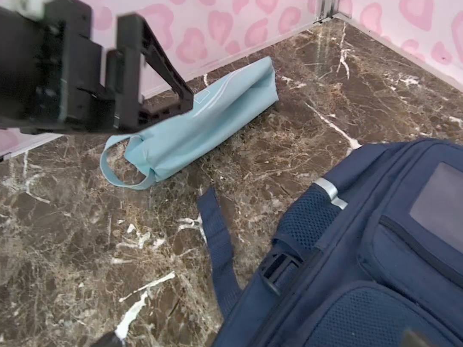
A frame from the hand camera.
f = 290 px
(1) If the camera image were accidentally flipped horizontally twice, which side of the gripper would the light-blue pouch be on, right or left?
1: left 2: right
Solution: 1
(2) Should a centred tool travel towards or away from the right side of the frame to grab the bag near (439,278)?
1: away from 2: towards
Solution: 2
